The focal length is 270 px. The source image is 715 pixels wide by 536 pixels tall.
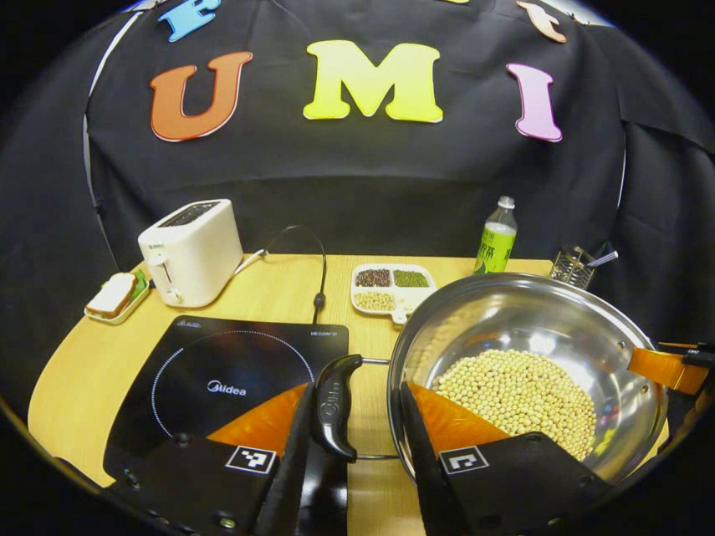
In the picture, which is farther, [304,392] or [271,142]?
[271,142]

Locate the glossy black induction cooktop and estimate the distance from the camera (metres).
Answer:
(226, 376), 0.240 metres

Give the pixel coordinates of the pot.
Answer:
(552, 334)

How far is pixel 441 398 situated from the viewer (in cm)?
11.6

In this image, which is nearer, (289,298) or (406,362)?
(406,362)

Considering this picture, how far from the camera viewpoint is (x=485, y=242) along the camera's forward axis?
41.0cm

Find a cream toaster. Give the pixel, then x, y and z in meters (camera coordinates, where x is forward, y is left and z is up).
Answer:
(192, 251), at (0.363, 0.259, 0.031)

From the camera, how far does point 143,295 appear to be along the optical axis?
1.323 ft

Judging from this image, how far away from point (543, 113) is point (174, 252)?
90.4 centimetres

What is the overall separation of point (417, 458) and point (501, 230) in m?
0.403

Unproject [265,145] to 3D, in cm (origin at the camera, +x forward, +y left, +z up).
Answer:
(55.6, 22.3, 33.4)

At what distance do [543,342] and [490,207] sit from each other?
1.656ft

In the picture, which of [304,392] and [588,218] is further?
[588,218]

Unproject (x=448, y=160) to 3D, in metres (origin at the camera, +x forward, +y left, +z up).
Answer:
(0.587, -0.223, 0.302)

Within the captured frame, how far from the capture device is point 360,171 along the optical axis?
23.98 inches

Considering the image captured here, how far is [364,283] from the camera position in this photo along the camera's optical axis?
45.7 cm

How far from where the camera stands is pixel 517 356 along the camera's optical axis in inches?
8.67

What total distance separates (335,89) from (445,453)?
0.712m

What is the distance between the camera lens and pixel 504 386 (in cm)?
19.2

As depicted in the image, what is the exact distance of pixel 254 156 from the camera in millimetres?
565
